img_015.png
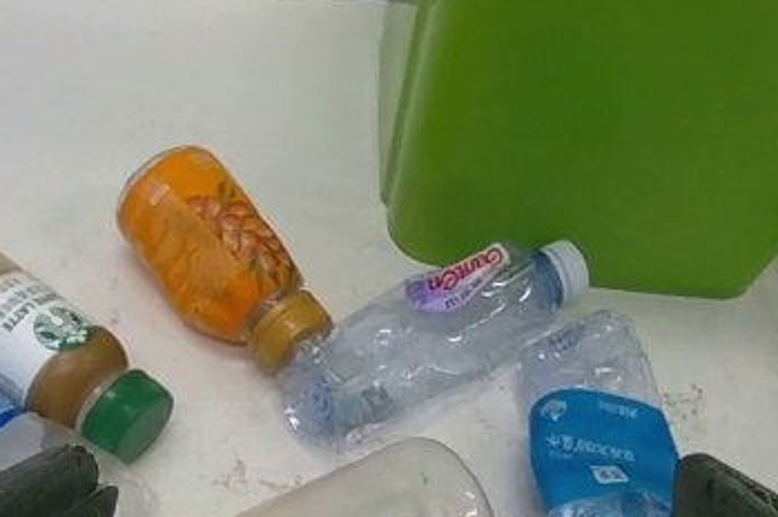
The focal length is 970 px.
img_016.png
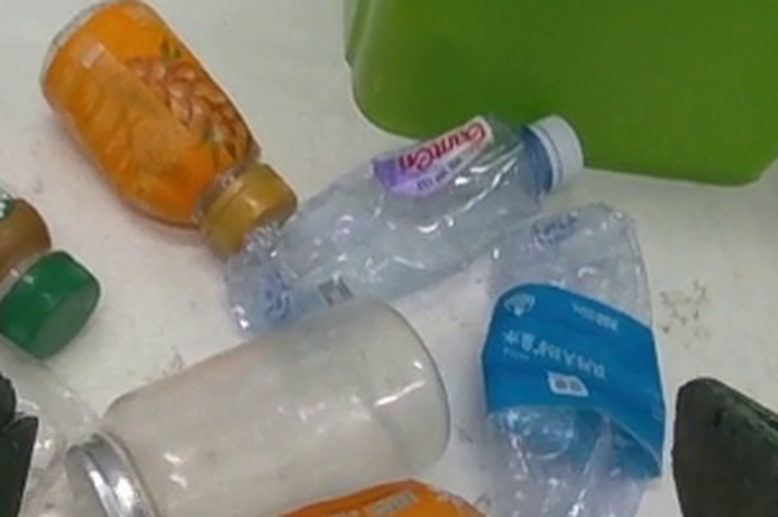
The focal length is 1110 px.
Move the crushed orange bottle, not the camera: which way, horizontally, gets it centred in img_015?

right

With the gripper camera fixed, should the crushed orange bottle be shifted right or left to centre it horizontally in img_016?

right

